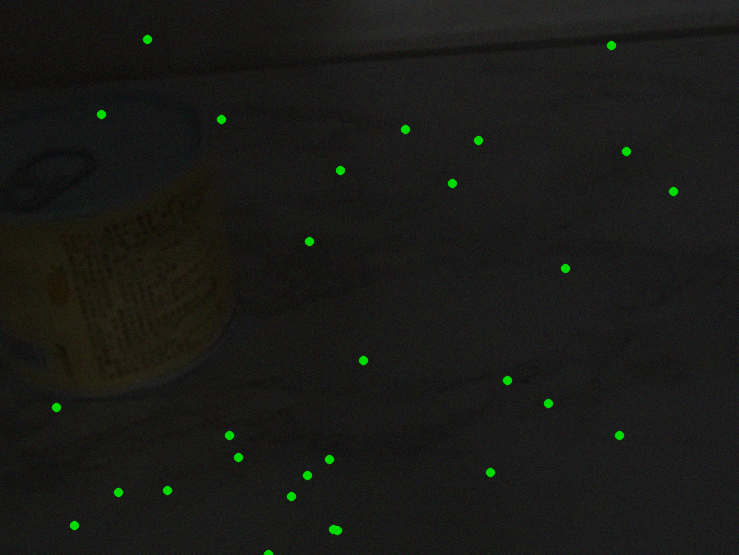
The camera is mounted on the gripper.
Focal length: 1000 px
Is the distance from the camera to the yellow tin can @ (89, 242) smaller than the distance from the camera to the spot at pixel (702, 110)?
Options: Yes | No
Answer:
Yes
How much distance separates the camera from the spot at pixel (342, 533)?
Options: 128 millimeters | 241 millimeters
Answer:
241 millimeters
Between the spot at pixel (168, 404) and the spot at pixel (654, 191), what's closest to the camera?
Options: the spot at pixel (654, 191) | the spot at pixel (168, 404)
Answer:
the spot at pixel (168, 404)
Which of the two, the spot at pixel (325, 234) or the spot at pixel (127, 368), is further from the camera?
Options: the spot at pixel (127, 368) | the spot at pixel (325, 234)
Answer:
the spot at pixel (325, 234)
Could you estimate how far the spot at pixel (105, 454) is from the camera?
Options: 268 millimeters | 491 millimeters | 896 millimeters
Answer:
268 millimeters
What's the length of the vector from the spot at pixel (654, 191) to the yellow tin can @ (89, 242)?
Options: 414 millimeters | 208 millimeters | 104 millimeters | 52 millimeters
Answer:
208 millimeters
